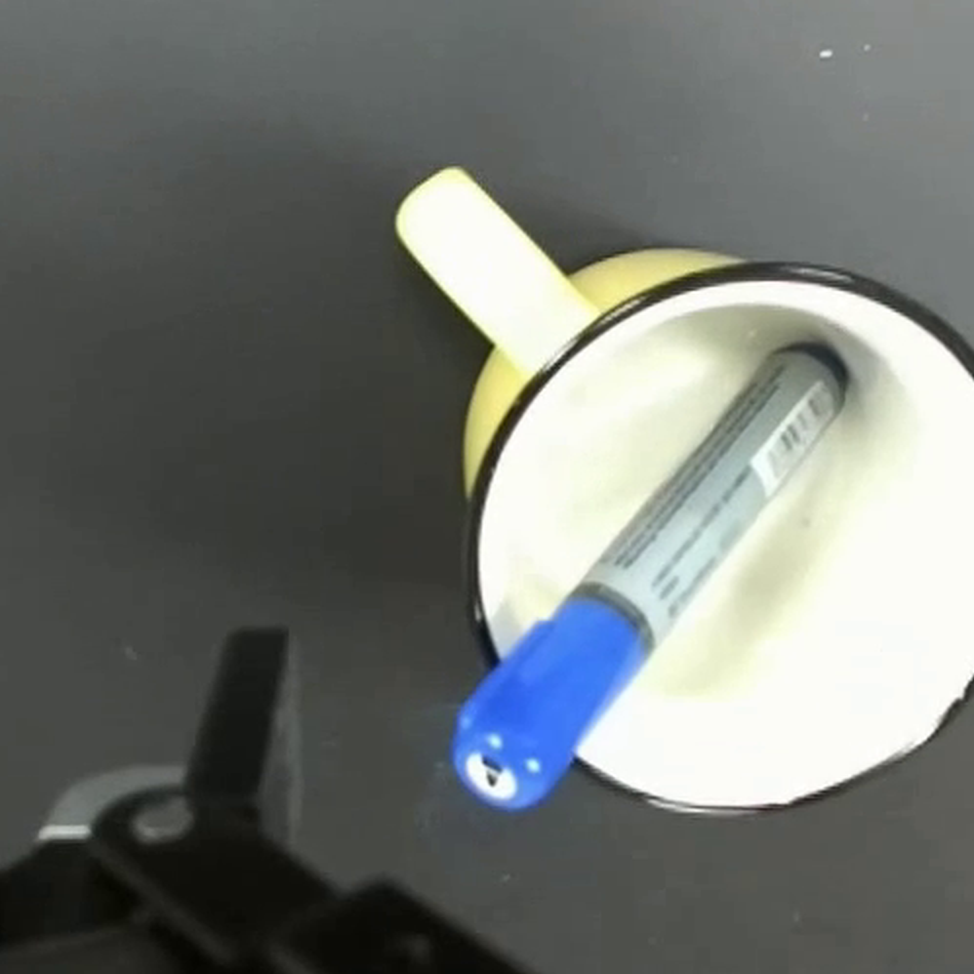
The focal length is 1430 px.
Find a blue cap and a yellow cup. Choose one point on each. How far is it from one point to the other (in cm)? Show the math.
Blue cap: at (539, 699), depth ≈ 23.0 cm
Yellow cup: at (826, 654), depth ≈ 27.0 cm
Difference in the image plane ≈ 5.7 cm
Depth difference = 27.0 - 23.0 = 4.0 cm
Straight-line distance = √(difference in the image plane² + depth difference²) = √(5.7² + 4.0²) = 7.0 cm
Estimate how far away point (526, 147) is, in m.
0.30
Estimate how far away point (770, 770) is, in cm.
26.0
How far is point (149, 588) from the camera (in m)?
0.33
